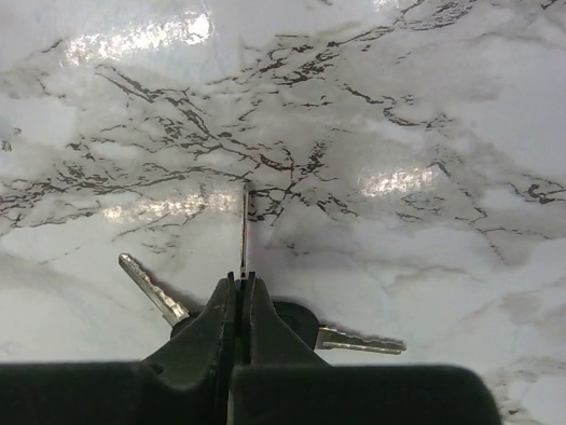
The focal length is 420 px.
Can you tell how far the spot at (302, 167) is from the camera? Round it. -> 0.14 m
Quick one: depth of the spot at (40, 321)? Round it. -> 0.18 m
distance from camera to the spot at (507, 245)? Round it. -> 0.15 m
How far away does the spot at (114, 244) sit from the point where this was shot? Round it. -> 0.16 m
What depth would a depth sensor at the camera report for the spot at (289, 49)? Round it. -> 0.13 m
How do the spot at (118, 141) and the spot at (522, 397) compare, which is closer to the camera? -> the spot at (118, 141)
